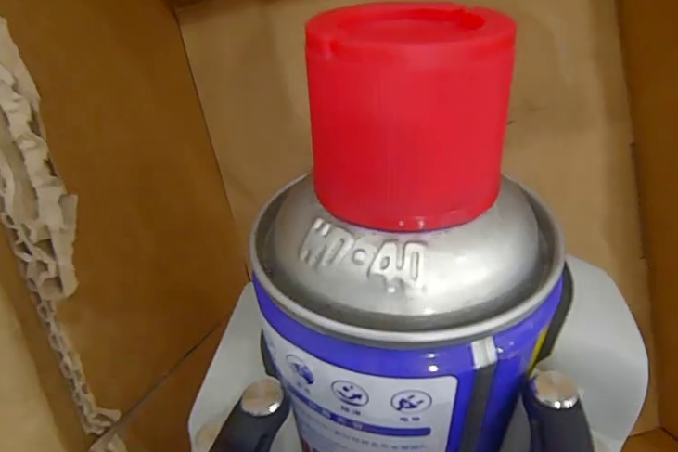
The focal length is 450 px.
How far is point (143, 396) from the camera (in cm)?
11.0
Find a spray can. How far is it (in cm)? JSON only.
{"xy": [412, 285], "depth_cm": 7.5}
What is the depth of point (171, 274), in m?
0.14
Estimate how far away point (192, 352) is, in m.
0.14
